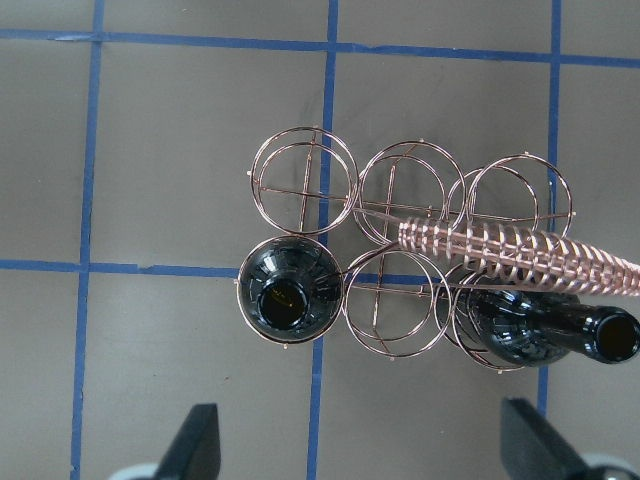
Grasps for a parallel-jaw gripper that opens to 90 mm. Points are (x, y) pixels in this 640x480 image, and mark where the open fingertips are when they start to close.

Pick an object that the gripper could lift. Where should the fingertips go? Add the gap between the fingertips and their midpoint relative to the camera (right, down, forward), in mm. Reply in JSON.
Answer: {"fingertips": [[347, 183], [365, 193]], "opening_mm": 21, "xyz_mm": [30, -49, 460]}

